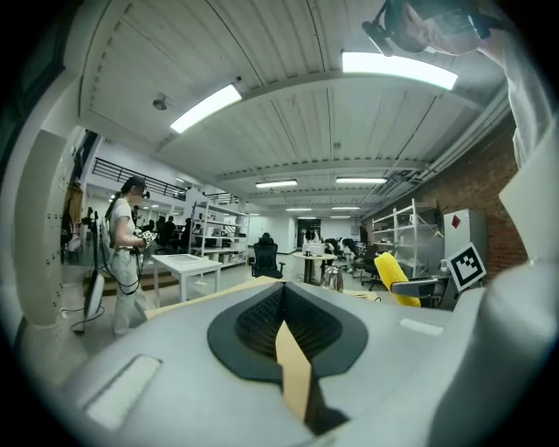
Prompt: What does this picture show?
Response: It shows a wide-angle view of a busy workshop or office space, seen from a camera mounted on a gripper or robot wrist.

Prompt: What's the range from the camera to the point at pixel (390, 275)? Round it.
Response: 0.2 m or so.

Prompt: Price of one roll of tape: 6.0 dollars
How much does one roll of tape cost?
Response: One roll of tape costs 6.0 dollars.

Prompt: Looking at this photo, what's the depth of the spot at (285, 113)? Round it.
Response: The spot at (285, 113) sits about 1.6 m away.

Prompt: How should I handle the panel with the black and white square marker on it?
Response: Hold it by the edges, keeping the pattern uncovered.

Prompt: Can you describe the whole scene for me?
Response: This is a fisheye view of a large indoor workspace with a white ceiling, bright strip lights and a brick wall on one side. Tables, office chairs and shelving units fill the room, and there are people around it. Parts of a pale device with a dark, textured piece in the middle take up the foreground.

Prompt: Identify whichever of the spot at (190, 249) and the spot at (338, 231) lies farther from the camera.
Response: The spot at (338, 231) is the more distant one.

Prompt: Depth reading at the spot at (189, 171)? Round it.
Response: Around 2.9 m.

